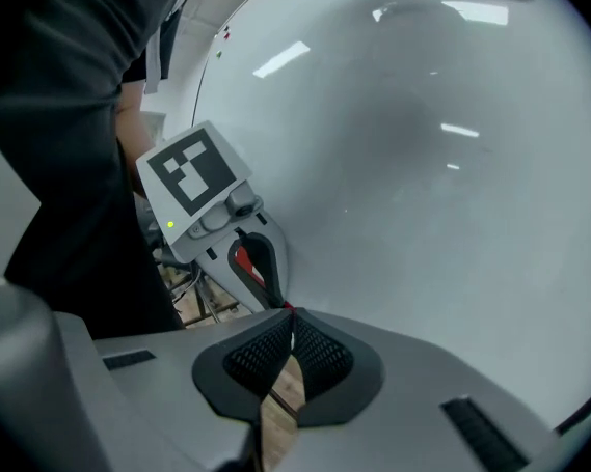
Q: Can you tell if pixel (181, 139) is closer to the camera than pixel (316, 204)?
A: yes
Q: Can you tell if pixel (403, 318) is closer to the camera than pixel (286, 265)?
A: yes
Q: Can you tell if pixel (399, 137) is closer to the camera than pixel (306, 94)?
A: yes
